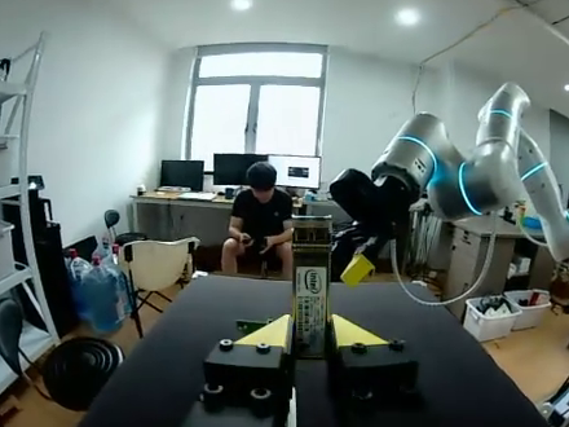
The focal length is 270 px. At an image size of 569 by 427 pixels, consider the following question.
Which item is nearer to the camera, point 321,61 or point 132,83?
point 132,83

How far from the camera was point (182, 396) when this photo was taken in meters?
0.320

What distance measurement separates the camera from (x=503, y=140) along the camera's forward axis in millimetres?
363

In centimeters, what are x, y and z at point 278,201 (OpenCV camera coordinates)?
(-4.2, -8.8, 196.3)

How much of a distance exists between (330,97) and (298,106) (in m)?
0.403

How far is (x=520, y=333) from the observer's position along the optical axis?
1334mm

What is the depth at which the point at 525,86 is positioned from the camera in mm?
2291

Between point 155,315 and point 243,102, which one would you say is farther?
point 243,102

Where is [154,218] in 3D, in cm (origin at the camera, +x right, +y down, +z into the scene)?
(-157.0, 5.2, 301.8)

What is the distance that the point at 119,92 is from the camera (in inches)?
86.54

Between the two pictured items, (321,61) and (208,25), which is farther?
(321,61)

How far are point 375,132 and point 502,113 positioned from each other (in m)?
2.741

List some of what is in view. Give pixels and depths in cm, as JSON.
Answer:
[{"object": "optical module", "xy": [311, 282], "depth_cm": 11.3}]

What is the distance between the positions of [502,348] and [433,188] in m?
1.722

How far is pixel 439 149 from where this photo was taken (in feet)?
1.373

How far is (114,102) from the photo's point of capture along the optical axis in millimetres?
2154

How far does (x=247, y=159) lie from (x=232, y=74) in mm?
1232

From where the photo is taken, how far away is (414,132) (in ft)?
1.418
